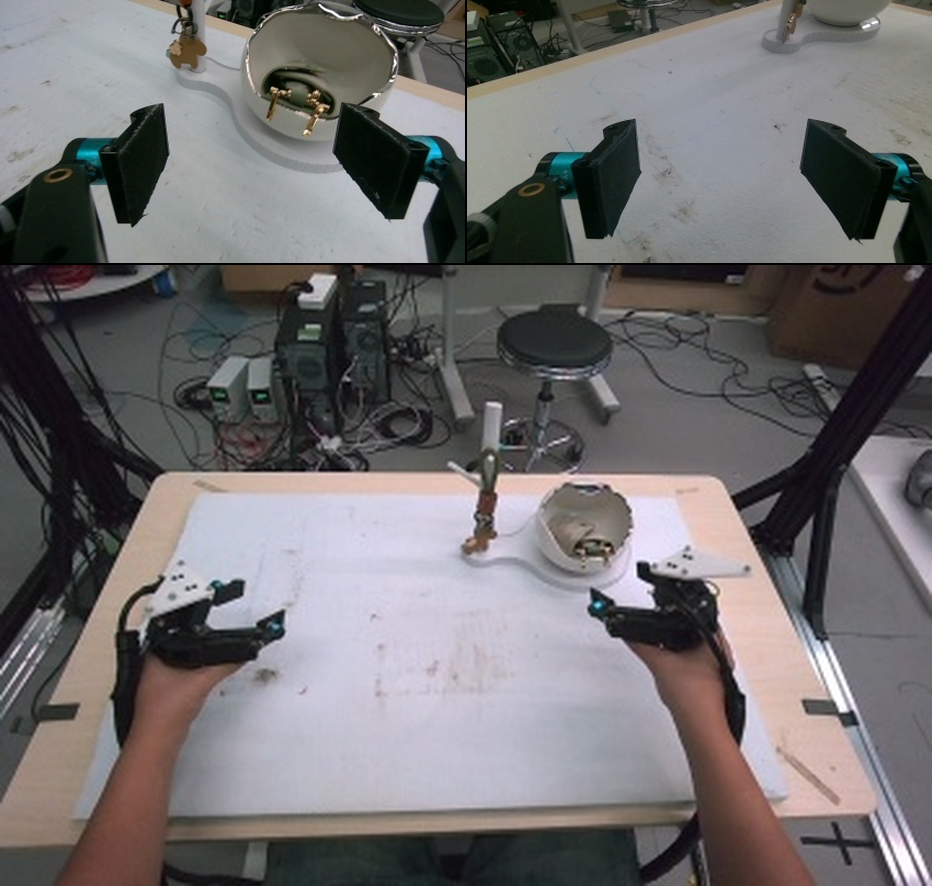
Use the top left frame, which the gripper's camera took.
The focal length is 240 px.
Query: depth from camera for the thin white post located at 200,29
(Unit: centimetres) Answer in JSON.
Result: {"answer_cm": 26.7}
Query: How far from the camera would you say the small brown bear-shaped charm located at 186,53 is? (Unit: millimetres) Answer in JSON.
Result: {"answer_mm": 286}
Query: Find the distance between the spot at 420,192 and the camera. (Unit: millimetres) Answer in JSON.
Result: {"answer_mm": 228}
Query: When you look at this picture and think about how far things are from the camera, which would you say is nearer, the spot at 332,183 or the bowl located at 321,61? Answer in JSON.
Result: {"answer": "spot at 332,183"}
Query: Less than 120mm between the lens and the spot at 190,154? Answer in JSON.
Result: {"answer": false}
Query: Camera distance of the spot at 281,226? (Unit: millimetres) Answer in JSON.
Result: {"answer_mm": 197}
